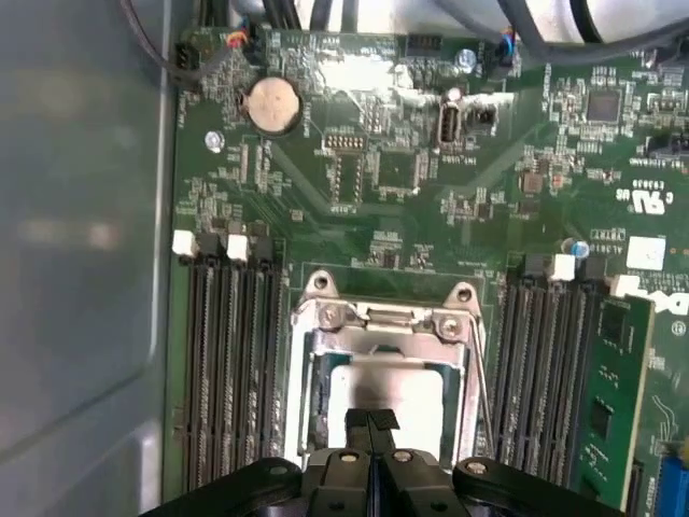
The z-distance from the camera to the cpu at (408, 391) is 16.5 cm.
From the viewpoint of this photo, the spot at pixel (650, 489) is 17.0 cm away.
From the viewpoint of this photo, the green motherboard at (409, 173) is 16.7 cm away.
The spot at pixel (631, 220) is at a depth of 16.2 cm.
